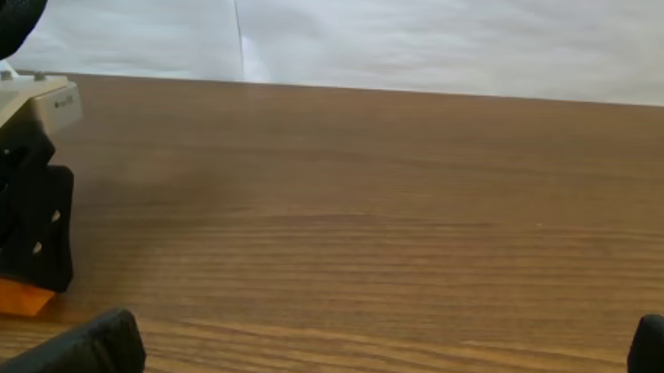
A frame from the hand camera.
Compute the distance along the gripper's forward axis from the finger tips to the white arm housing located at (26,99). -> 7.6 in
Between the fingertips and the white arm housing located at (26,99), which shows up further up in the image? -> the white arm housing located at (26,99)
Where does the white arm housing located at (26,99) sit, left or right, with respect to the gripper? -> left
